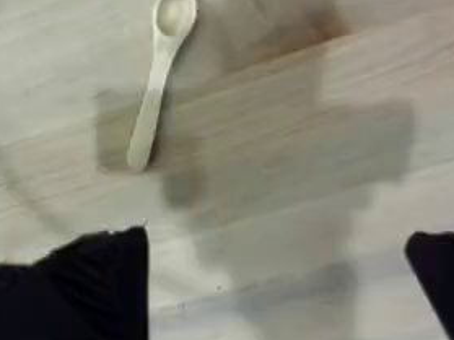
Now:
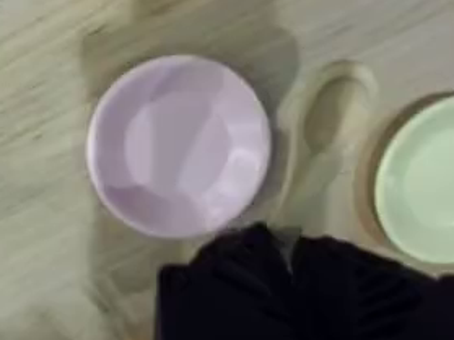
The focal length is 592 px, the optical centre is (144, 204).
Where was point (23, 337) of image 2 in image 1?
[191, 25]
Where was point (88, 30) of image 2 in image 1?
out of view
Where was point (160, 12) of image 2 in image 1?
out of view
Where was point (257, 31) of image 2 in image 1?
out of view
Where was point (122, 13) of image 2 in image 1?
out of view
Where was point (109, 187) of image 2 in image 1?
out of view
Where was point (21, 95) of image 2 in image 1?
out of view
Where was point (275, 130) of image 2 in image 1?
out of view
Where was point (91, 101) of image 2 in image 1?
out of view
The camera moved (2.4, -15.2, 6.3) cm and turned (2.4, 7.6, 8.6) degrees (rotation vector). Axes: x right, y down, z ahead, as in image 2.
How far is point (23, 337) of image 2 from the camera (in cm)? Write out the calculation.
Match in image 1: (191, 25)
Lens distortion: small
With the camera's turn undone = (191, 25) rotated by (-2.4, -7.6, -8.6) degrees = (87, 52)
Parallax in y = 52 - 337 = -285 px
Pixels from centre = 52 - 204 = -152 px
Depth = (focal length * move down - pixels from centre * move ahead) / parallax = (592 * (-15.2) - (-152) * 6.3) / (-285) = (-8998.4 - (-957.6)) / (-285) = -8040.8 / (-285) = 28.2 cm
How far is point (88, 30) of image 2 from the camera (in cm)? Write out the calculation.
Match in image 1: out of view, so can't triangulate
Estimated depth ~ 24.6 cm
